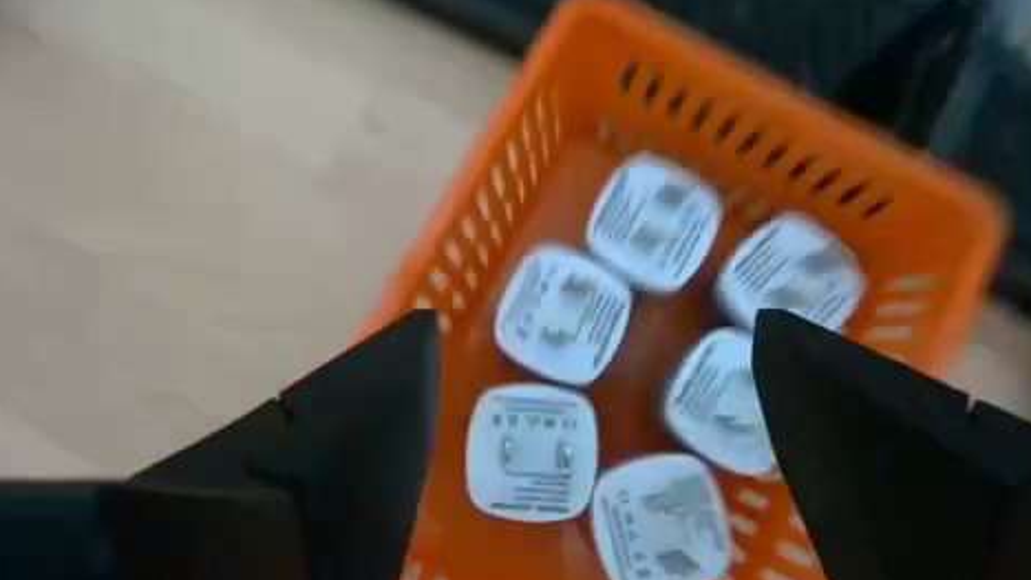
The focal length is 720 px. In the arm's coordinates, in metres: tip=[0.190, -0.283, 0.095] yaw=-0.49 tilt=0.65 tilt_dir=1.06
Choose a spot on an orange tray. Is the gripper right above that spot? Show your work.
Orange tray: at (477, 276)
Going straight down, the gripper lands at: (567, 369)
Error right in the image ≈ -0.023 m
Error up in the image ≈ 0.025 m
Image right, in the arm's axes = (cos(yaw), sin(yaw)) = (cos(-0.49), sin(-0.49)) = (0.882, -0.471)
Image up, in the arm's axes = (-sin(yaw), cos(yaw)) = (0.471, 0.882)
Move = error right * image right + error up * image up = -0.023 * (0.882, -0.471) + 0.025 * (0.471, 0.882) = (-0.009, 0.033) m
Target = tip + move = (0.190, -0.283) + (-0.009, 0.033) = (0.181, -0.250) m
Length of the move = sqrt((-0.009)^2 + 0.033^2) = 0.034 m
Lined up (within 0.02 m)? 0.034 >= 0.02, so no
